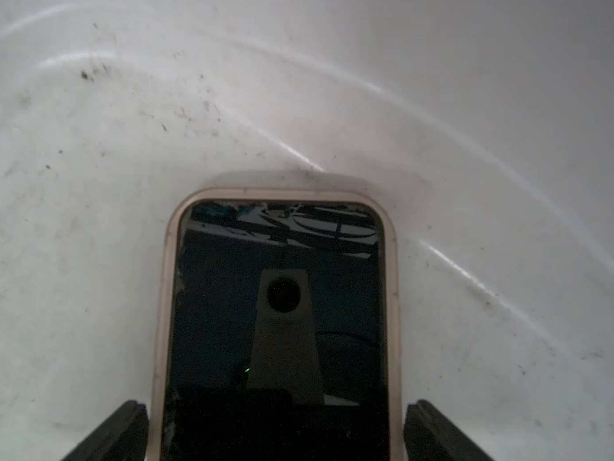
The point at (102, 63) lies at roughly 11.1 cm from the camera.
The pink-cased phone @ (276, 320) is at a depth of 9.7 cm.
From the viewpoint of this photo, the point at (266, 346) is 9.5 cm away.
